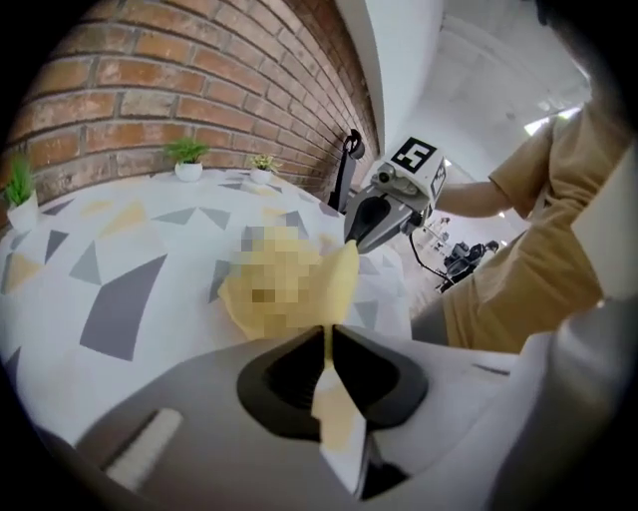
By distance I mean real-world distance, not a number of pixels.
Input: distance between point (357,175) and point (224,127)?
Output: 192.0 cm
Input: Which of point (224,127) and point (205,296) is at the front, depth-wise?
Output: point (205,296)
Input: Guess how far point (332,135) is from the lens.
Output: 76.2 cm
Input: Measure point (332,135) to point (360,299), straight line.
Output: 95.2 cm
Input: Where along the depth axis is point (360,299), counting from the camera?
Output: 22.2 cm
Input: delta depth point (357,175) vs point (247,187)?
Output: 153.4 cm
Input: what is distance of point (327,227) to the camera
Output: 37.7 cm
